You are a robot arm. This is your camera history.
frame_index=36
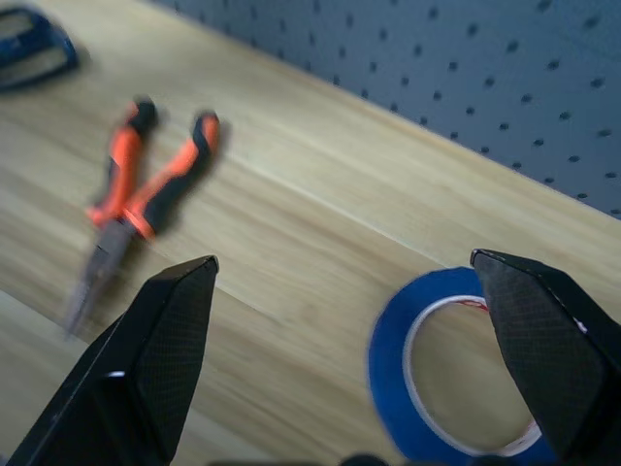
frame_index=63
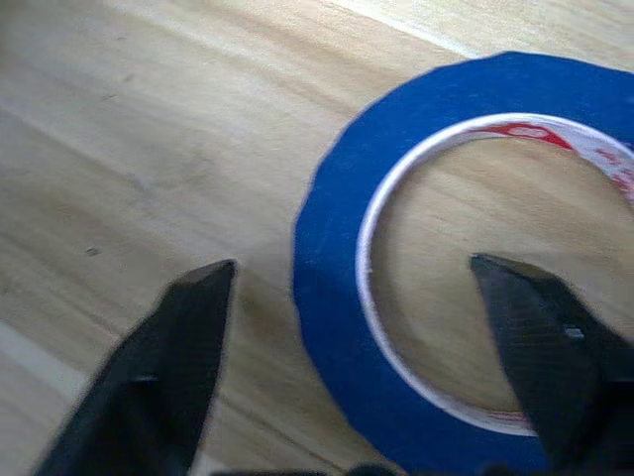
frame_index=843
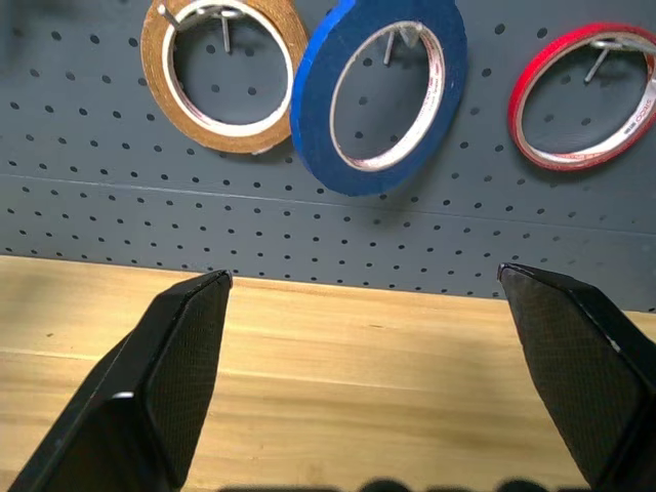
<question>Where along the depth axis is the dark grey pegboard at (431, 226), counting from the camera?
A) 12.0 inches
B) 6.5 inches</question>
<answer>A</answer>
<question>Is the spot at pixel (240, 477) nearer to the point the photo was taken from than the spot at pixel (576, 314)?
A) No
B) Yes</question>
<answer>A</answer>
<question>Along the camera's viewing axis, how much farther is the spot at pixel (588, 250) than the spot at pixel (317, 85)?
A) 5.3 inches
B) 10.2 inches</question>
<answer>A</answer>
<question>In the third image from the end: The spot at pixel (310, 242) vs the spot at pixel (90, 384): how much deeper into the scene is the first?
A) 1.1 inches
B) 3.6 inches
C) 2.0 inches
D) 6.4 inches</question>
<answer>D</answer>
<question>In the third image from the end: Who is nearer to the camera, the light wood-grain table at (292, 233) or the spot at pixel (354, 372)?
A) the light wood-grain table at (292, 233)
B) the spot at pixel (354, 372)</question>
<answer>B</answer>
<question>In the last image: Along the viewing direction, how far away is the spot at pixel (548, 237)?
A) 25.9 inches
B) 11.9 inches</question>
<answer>B</answer>
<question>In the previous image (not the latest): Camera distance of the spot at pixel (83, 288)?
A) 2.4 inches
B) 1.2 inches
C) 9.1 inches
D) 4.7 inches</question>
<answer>D</answer>
